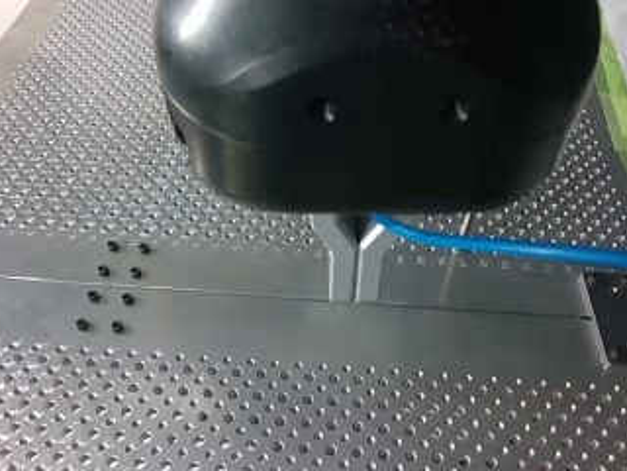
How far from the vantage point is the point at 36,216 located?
59.8 cm

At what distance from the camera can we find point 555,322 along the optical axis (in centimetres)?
52.8

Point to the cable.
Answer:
(526, 252)

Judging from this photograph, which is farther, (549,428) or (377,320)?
(377,320)

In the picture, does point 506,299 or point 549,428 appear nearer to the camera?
point 549,428

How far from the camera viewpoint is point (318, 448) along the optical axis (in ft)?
1.456

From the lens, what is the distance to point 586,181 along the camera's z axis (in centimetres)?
65.5

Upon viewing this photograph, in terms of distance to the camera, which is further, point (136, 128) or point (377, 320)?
point (136, 128)

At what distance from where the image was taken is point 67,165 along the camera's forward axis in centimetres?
65.0

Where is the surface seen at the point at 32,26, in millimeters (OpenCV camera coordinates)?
(-391, -290, 839)

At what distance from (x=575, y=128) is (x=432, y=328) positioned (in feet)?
1.165

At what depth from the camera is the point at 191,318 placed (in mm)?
520

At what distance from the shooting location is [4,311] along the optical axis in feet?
1.709

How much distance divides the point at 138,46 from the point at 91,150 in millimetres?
216

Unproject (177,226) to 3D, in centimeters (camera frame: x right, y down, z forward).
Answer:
(-13.6, -0.9, 59.6)

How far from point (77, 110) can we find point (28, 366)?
346 mm

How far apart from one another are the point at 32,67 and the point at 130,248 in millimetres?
354

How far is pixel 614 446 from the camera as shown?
17.88 inches
